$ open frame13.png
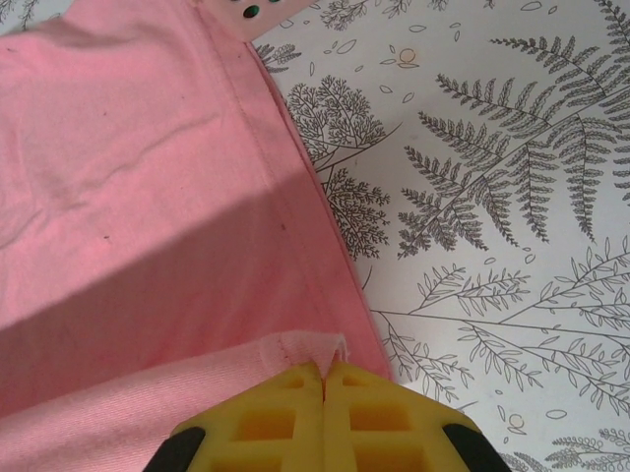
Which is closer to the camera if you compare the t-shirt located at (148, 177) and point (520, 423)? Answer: Point (520, 423).
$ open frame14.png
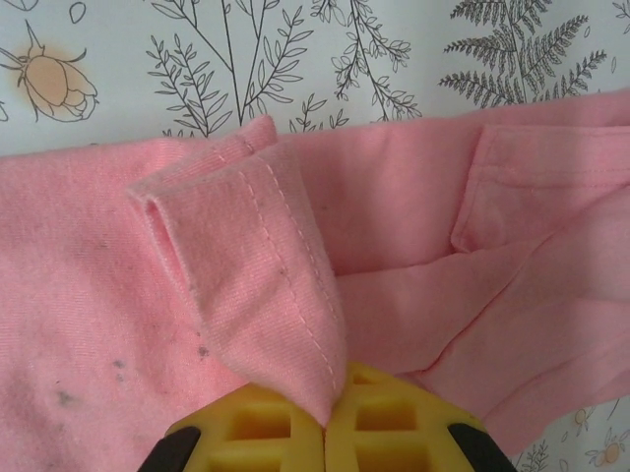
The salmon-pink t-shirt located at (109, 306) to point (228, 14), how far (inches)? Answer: 3.7 inches.
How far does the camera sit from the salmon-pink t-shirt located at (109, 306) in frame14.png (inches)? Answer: 3.6 inches.
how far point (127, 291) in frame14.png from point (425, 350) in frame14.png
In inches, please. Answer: 3.9 inches.
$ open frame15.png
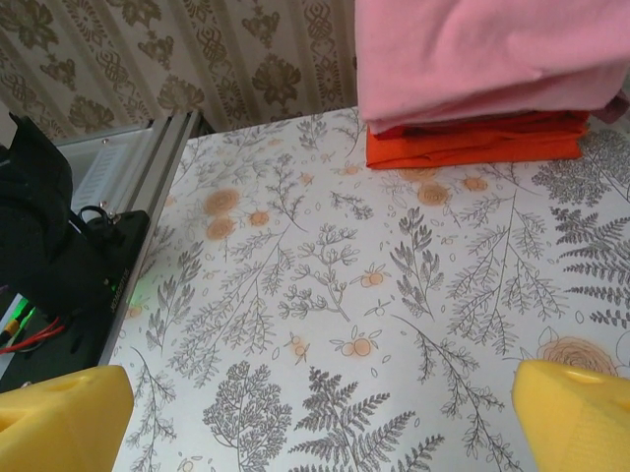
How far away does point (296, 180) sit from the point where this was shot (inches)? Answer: 15.8 inches.
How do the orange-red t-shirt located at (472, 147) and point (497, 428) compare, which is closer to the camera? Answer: Point (497, 428).
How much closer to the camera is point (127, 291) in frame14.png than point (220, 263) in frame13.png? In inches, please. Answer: 4.7 inches.
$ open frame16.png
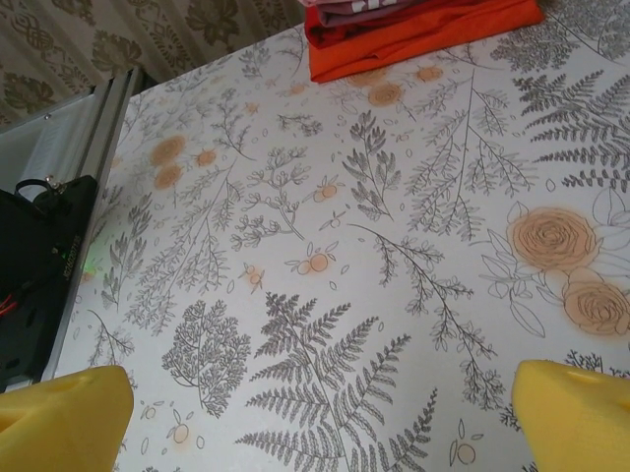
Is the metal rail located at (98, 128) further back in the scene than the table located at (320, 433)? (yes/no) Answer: Yes.
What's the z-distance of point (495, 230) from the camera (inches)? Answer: 8.4 inches.
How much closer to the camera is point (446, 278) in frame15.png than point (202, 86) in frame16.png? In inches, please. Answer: 5.5 inches.
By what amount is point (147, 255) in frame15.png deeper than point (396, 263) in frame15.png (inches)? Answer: 2.5 inches.
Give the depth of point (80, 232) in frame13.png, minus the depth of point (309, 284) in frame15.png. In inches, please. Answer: -2.7 inches.
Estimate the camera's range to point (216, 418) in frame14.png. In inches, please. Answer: 2.6 inches.
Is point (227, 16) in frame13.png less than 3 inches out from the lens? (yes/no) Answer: No.
